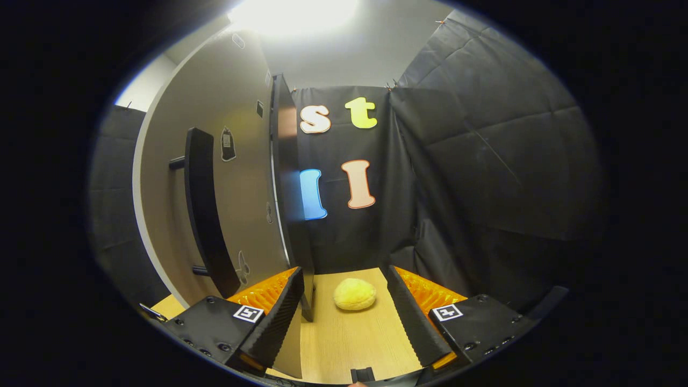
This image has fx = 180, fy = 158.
What is the distance between the camera and pixel 328,234?
Answer:
940 millimeters
camera to pixel 409,99 distance pls
Answer:
784 millimeters
I want to know how far pixel 355,181 is from the camera.
Answer:
970 millimeters
